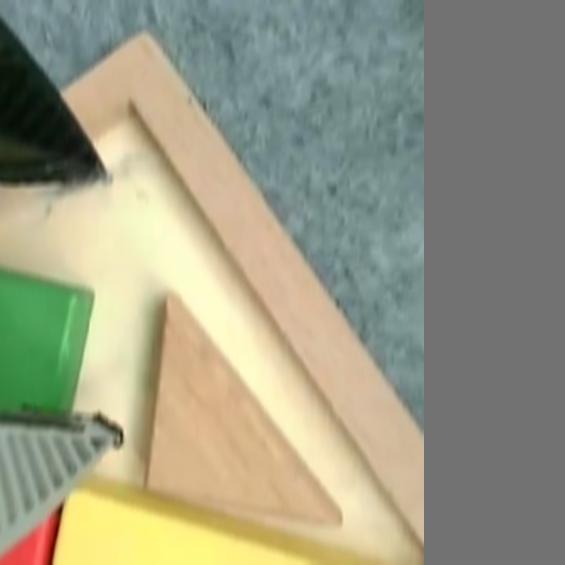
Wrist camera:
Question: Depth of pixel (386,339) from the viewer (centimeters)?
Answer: about 12.6cm

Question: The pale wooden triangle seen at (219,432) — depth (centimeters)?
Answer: about 12.4cm

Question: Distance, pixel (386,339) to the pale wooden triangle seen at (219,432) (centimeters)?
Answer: about 3.4cm

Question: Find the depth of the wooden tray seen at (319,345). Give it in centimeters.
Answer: about 12.0cm

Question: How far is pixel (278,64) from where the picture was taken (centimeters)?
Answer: about 12.7cm

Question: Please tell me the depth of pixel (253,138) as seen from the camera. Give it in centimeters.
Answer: about 12.9cm

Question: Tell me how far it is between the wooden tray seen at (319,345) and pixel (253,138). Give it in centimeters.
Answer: about 4.0cm

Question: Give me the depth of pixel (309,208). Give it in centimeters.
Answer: about 12.7cm

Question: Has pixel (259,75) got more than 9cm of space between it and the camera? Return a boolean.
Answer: true

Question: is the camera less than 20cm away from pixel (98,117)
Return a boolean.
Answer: true

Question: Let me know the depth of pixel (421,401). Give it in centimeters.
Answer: about 12.6cm

